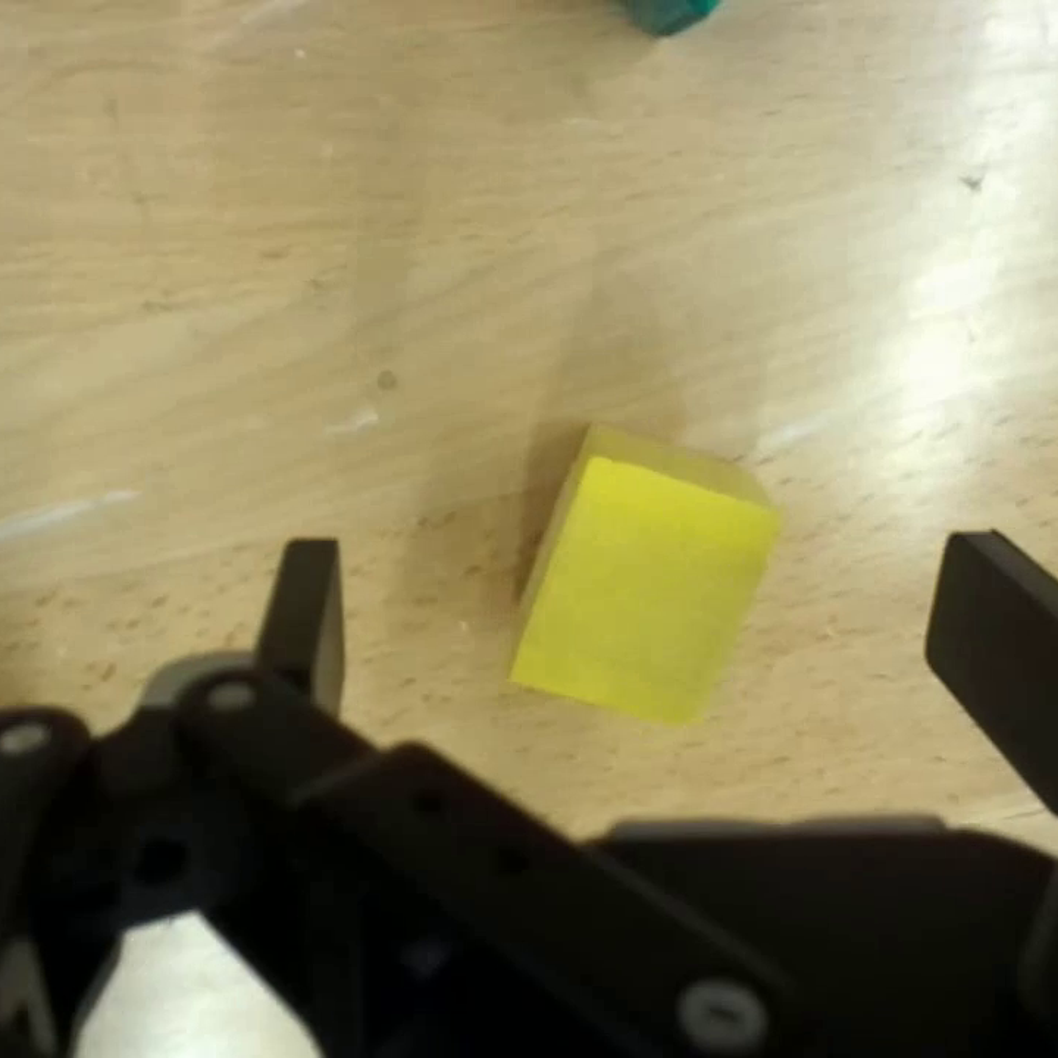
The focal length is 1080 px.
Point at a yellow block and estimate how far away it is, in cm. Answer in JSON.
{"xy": [667, 523], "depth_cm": 18.0}
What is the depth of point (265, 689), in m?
0.114
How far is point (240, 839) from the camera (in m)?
0.116
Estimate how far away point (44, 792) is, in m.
0.096
